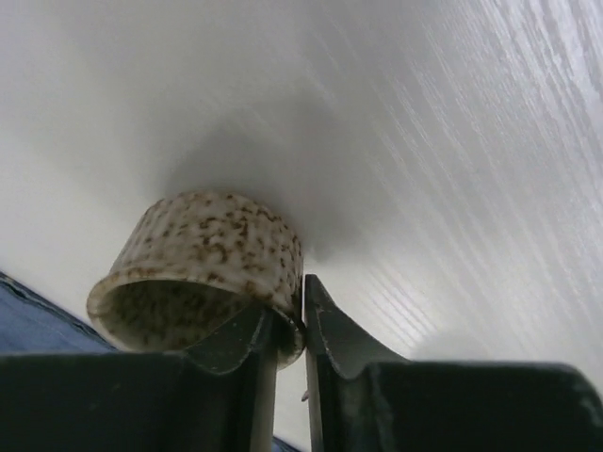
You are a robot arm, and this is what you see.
Which is farther away in this picture, point 158,324 or point 26,343? Tell me briefly.
=> Point 26,343, I'd say.
depth from camera for point 300,78
Tell me briefly.
=> That's 10.4cm.
Judge whether point 18,107 lies more than 18cm away from the camera. (yes/no)
=> no
How far off is point 342,185 from whoever took this picture? Tell me briefly.
=> 12.5cm from the camera.
Looking at this photo, what's the depth of point 284,357? Tell me briefly.
=> Looks like 12.6cm.
